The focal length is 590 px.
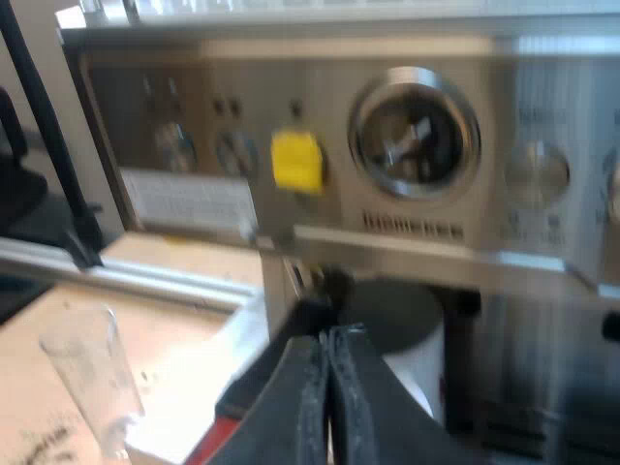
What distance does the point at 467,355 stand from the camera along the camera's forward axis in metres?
0.383

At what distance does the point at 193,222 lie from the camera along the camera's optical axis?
0.893ft

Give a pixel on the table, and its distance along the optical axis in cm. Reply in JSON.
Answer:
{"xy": [179, 329], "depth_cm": 61.1}

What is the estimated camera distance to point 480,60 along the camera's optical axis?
18.6 cm

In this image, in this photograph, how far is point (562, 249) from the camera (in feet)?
0.678

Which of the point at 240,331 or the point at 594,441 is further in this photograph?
the point at 240,331

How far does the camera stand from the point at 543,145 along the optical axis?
0.191m

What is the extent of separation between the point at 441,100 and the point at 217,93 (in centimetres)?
8.7

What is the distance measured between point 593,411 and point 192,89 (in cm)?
30.2

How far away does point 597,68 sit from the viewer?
17.4 cm

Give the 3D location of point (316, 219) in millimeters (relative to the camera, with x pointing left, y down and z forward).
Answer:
(1, -10, 245)

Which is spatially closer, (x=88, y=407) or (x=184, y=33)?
(x=184, y=33)

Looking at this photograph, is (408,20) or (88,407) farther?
(88,407)

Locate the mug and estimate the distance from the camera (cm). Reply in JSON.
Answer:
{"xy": [421, 363], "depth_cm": 32.0}

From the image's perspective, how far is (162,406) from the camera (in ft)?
1.477

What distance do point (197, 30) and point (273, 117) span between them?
0.043 meters

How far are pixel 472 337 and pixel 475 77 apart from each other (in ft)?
0.722

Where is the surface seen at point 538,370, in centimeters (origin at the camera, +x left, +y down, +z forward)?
(-13.5, 7.8, 36.6)

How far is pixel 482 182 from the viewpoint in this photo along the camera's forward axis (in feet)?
0.675
